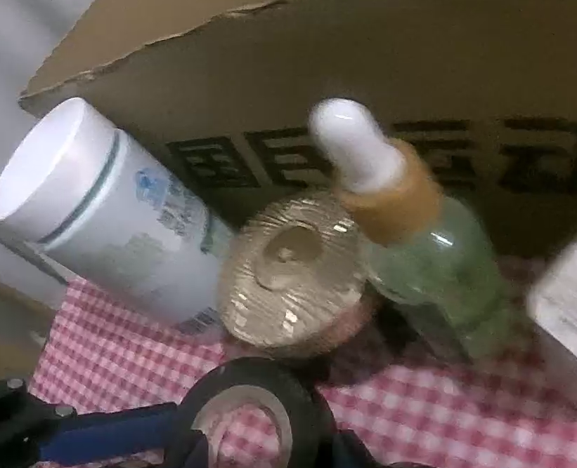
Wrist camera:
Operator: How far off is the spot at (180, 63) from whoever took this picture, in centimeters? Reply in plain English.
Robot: The z-distance from the camera to the spot at (180, 63) is 13.7 centimeters.
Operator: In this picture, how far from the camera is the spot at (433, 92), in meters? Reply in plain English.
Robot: In this image, the depth of the spot at (433, 92) is roughly 0.113 meters.
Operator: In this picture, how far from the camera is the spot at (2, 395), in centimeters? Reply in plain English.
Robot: The depth of the spot at (2, 395) is 16.0 centimeters.
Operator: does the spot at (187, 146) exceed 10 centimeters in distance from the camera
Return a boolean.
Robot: true
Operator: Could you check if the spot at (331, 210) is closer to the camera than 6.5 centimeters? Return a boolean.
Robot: false
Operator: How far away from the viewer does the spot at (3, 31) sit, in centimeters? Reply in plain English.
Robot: The z-distance from the camera to the spot at (3, 31) is 97.2 centimeters.
